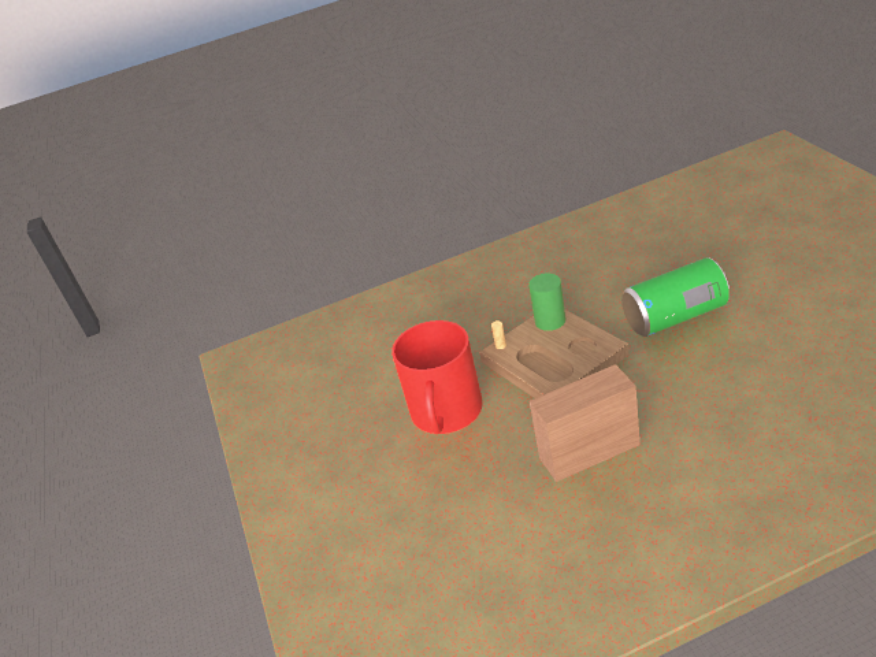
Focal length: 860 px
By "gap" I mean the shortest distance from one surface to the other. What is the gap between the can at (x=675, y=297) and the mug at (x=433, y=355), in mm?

roughly 218 mm

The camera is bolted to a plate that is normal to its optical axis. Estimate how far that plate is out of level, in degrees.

roughly 53 degrees

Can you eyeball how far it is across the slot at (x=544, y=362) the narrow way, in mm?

roughly 40 mm

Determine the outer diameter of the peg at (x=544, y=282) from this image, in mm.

roughly 41 mm

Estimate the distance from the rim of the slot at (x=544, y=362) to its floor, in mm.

roughly 12 mm

